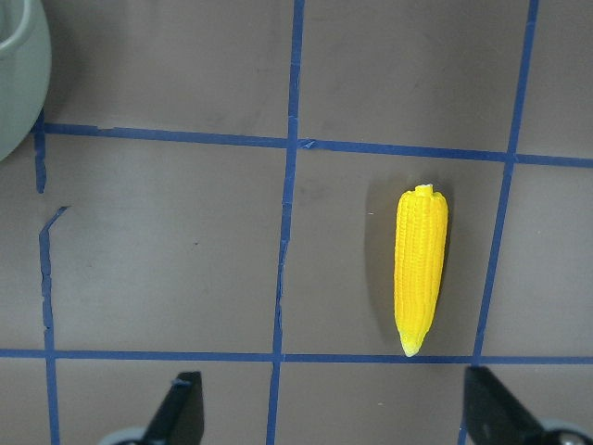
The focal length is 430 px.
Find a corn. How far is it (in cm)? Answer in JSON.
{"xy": [421, 226], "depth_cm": 42.6}
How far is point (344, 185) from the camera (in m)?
0.45
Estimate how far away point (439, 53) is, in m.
0.43
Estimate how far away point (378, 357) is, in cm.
50.3
